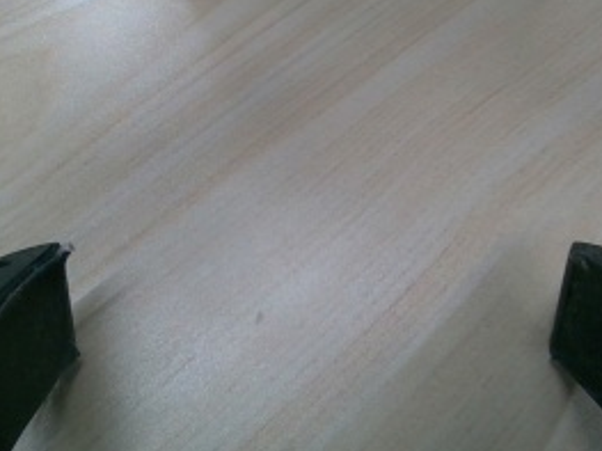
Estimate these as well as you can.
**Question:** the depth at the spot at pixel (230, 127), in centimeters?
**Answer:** about 12.2 cm

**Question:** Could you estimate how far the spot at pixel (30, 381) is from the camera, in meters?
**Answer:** about 0.072 m

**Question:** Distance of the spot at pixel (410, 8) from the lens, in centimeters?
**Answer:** about 14.5 cm

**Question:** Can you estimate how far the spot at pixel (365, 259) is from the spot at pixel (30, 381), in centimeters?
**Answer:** about 6.8 cm

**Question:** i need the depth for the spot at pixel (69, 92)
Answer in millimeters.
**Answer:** about 123 mm

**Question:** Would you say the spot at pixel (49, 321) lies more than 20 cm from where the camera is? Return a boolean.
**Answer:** false

